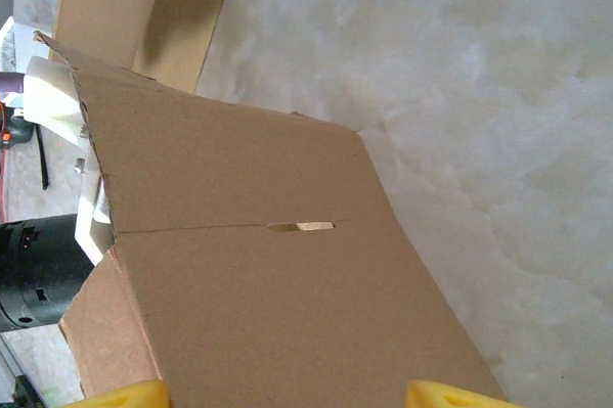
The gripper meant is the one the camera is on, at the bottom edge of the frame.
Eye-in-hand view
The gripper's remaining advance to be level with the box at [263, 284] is 4.4 cm.
